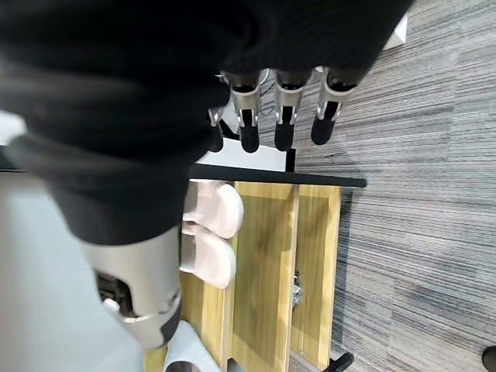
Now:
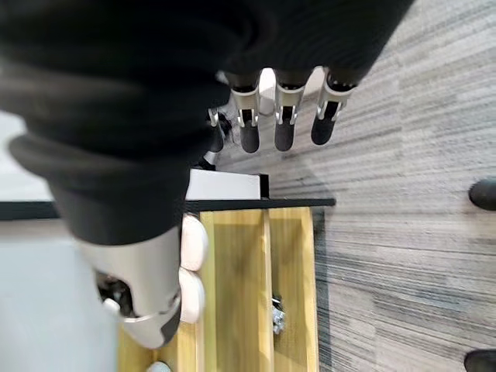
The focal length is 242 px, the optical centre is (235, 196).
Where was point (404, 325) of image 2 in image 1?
[424, 313]
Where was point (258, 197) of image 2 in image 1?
[282, 172]
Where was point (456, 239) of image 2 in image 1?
[494, 233]
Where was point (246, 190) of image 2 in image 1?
[272, 163]
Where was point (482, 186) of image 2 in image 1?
out of view
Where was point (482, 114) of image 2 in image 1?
out of view
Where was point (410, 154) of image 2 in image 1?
[458, 138]
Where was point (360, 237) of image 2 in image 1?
[389, 222]
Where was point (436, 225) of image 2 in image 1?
[476, 216]
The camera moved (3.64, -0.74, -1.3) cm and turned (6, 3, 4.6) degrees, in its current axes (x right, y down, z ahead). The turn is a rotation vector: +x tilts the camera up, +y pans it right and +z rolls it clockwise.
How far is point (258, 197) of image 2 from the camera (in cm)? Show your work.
Same point in image 1: (282, 172)
Lens distortion: small
With the camera's turn undone = (282, 172) rotated by (-6, -3, -4.6) degrees = (268, 194)
Shift in x = 268 - 258 = 10 px
Pixels from centre = 268 - 235 = 33 px
Depth = (focal length · move right - pixels from centre · move ahead) / shift = (242 · 3.64 - 33 · (-1.3)) / 10 = (880.88 - (-42.9)) / 10 = 923.78 / 10 = 92.4 cm
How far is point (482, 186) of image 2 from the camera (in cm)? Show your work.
Same point in image 1: out of view, so can't triangulate
Depth by eye ≈ 46.9 cm
